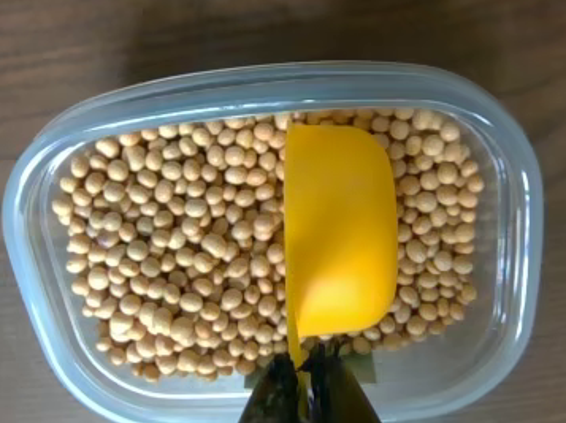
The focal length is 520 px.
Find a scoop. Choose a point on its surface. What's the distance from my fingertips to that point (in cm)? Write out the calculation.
Where the fingertips would meet: at (289, 403), depth ≈ 9.5 cm
Scoop: at (338, 175), depth ≈ 13.9 cm
Forward = object depth − fingertip depth = 13.9 − 9.5 = 4.4 cm
Right of the fingertips ≈ 1.3 cm
Down from the fingertips ≈ -4.5 cm
Total distance = √(forward² + right² + down²) = √(4.4² + 1.3² + (-4.5)²) = 6.4 cm
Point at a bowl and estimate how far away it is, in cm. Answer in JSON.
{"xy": [438, 374], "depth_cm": 17.8}
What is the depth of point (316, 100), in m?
0.140
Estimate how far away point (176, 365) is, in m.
0.185
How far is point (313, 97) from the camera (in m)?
0.140
